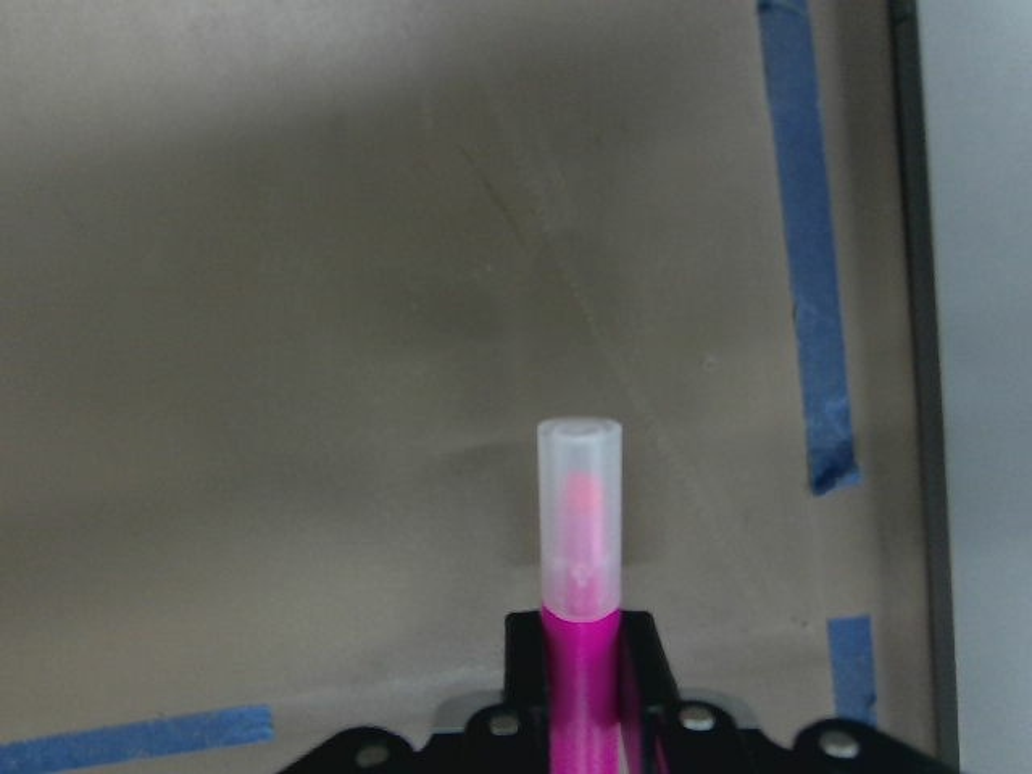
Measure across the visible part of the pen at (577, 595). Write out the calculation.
Real span ≈ 1.5 cm
Edges: (542, 595), (620, 595)
Span in pixels = 620 - 542 = 78 px
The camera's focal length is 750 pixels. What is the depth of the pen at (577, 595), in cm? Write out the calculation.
Distance from the camera = focal length * real span / span in pixels = 750 * 1.5 / 78 = 14.4 cm
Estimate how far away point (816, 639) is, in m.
0.17
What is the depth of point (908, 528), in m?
0.17
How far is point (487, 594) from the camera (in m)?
0.17
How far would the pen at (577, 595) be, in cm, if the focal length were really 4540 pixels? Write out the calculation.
Distance from the camera = focal length * real span / span in pixels = 4540 * 1.5 / 78 = 87.3 cm
